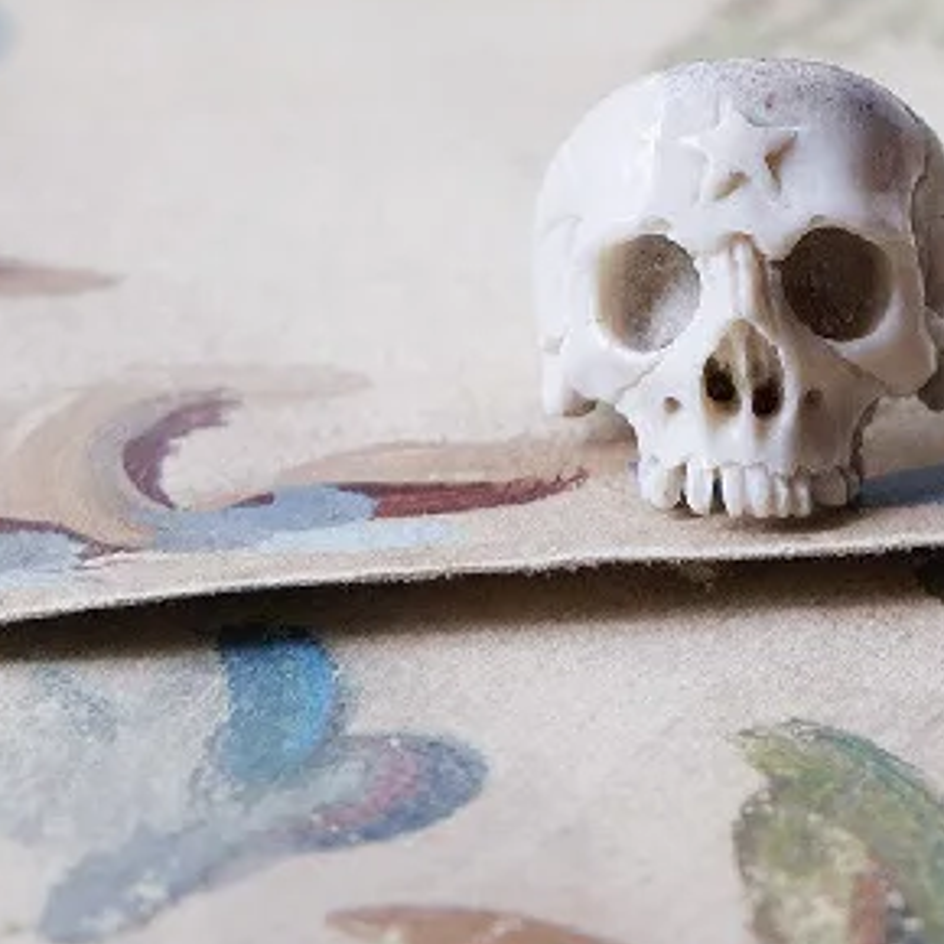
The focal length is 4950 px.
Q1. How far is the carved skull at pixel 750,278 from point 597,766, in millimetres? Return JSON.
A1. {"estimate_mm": 27}

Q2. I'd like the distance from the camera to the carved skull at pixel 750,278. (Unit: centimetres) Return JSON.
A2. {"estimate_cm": 24.7}

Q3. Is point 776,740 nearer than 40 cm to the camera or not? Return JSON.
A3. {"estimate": true}

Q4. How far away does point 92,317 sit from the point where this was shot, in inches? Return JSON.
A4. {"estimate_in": 10.7}

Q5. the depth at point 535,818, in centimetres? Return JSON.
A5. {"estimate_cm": 22.9}

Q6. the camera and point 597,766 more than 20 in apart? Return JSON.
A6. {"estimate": false}

